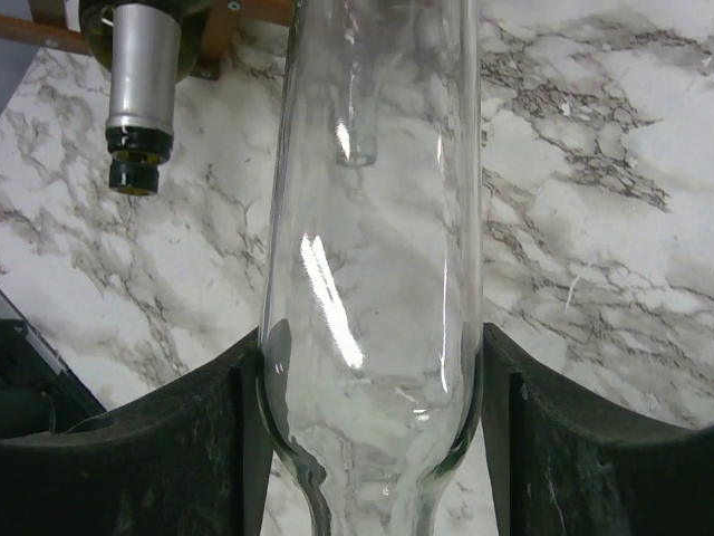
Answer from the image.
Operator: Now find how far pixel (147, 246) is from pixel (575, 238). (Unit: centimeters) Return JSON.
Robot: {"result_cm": 34.0}
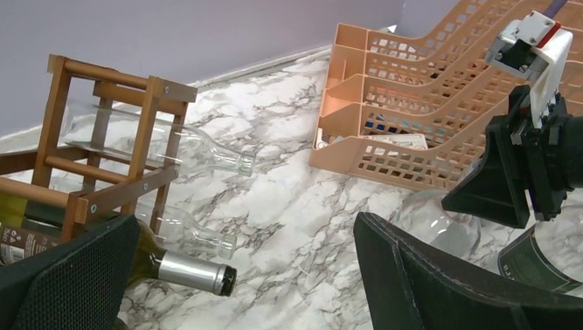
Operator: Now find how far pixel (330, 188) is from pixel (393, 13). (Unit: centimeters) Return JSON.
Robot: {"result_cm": 58.5}
